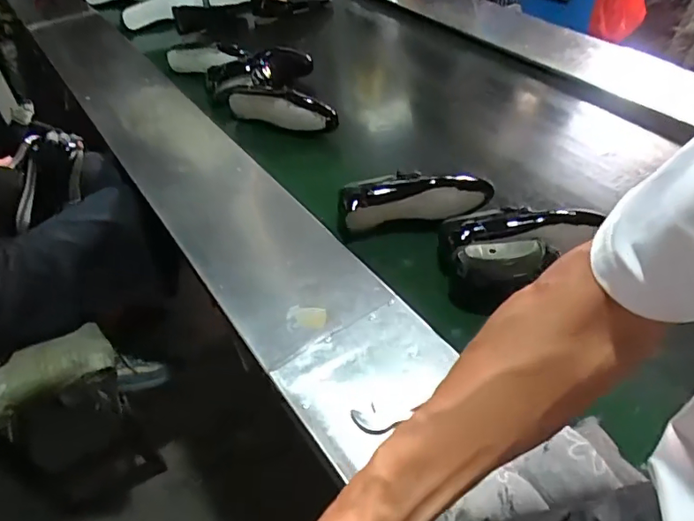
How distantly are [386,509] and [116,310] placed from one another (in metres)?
0.989

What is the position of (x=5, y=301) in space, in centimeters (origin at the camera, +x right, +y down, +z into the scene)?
(-63.8, 7.7, 98.2)

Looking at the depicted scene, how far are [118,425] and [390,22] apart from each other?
4.176ft

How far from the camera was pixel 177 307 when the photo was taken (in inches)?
50.07

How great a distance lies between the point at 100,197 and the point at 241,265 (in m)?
0.386

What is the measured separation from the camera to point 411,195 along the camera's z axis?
0.888 metres

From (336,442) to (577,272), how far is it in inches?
14.91

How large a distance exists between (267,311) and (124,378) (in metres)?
0.613

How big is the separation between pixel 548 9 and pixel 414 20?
4.274 feet

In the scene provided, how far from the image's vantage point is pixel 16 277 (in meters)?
0.976

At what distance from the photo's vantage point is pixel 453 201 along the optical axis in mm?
904

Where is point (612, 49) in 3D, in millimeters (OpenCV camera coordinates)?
(696, -553, 1379)

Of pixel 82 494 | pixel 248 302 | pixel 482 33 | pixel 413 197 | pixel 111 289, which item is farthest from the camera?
pixel 482 33

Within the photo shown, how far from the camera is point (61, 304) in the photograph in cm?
105.2

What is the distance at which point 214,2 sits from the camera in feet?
5.637

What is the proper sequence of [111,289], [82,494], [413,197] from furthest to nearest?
[82,494] → [111,289] → [413,197]

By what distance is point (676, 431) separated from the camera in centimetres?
35.0

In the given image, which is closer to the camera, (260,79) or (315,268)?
(315,268)

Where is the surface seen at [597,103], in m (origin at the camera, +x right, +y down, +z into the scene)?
(0.560, -0.350, 1.175)

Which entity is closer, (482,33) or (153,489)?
(153,489)

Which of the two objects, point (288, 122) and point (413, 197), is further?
point (288, 122)

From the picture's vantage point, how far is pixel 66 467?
1.201 m

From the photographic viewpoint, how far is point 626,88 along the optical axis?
1.355 m
